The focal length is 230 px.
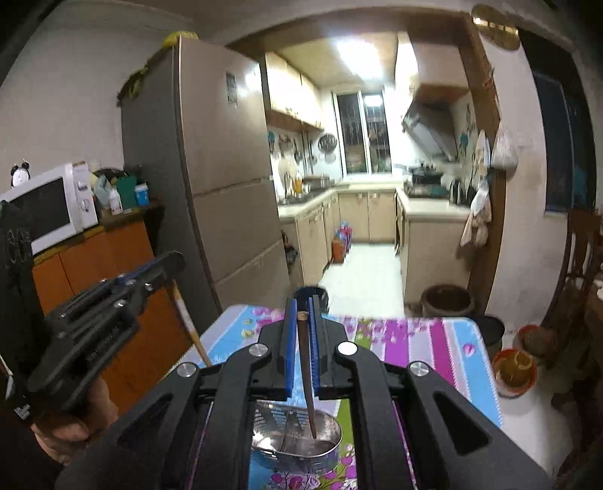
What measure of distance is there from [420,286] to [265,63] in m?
2.174

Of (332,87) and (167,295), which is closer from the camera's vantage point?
(167,295)

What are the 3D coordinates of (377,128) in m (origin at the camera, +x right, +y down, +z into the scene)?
(1.114, -1.812, 3.008)

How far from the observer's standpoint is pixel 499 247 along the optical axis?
98.8 centimetres

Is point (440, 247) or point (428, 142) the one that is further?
point (428, 142)

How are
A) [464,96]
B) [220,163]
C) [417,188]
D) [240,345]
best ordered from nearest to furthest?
[240,345], [220,163], [464,96], [417,188]

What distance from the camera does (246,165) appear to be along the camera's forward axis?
1012 millimetres

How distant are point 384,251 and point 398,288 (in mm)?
883

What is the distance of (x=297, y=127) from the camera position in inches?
104.79

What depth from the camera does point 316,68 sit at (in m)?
2.101

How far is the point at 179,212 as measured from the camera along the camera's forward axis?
819 millimetres

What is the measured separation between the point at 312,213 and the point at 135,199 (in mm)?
1538

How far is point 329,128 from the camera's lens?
3086mm

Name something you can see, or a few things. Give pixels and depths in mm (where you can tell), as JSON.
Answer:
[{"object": "tall grey refrigerator", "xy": [211, 181], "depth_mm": 828}, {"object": "barred window", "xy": [364, 132]}, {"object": "orange cabinet", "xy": [109, 264], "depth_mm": 645}, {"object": "white microwave", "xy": [49, 207]}]

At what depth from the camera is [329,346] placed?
85mm

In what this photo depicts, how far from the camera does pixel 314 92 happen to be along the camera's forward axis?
264.9 centimetres

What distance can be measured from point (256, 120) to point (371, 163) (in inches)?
103.87

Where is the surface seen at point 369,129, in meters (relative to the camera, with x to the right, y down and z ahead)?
(0.996, -1.803, 3.044)
